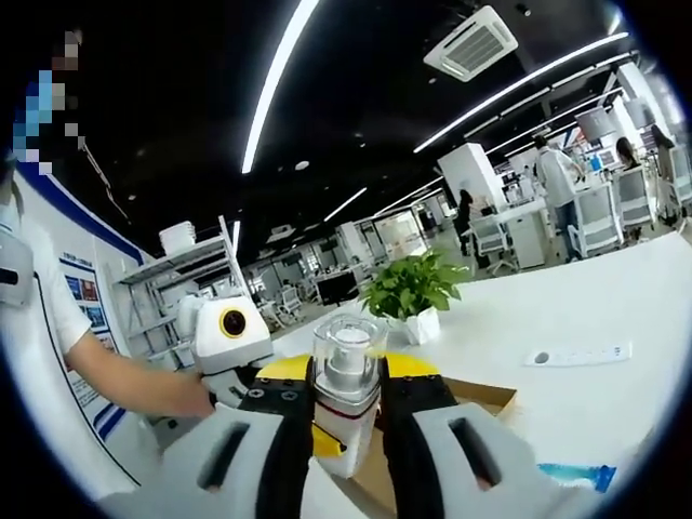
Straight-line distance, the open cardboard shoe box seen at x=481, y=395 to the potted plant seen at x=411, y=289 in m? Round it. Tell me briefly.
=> Around 0.4 meters.
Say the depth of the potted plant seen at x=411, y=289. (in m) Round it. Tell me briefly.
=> About 0.7 meters.
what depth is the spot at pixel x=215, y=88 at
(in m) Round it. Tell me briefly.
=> Maybe 1.3 meters.
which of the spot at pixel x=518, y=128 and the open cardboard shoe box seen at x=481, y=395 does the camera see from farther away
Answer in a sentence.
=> The spot at pixel x=518, y=128 is further away.
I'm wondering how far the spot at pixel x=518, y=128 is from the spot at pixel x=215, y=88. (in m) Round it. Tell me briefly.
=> About 6.4 meters.
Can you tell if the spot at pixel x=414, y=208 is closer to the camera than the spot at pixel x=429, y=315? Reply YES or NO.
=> NO
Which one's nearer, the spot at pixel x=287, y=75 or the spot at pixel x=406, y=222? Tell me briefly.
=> The spot at pixel x=287, y=75, it seems.
